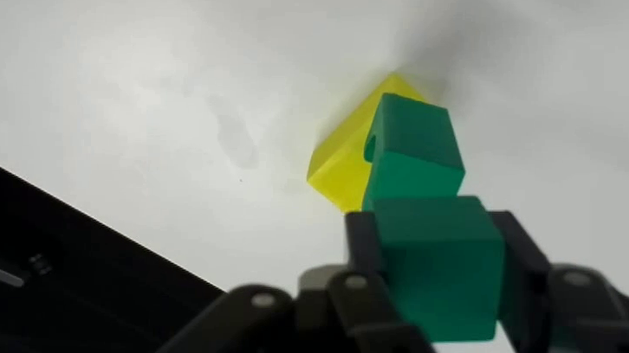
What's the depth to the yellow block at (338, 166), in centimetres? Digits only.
28.6
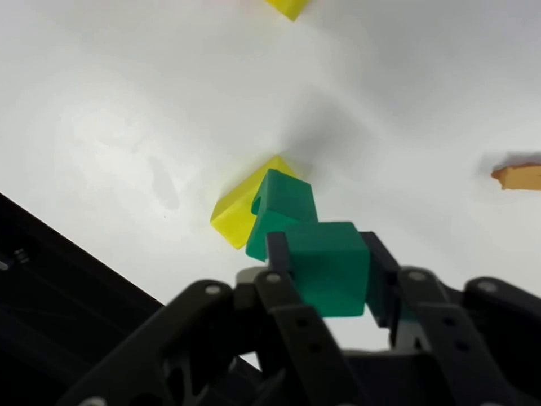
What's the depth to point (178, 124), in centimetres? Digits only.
27.6
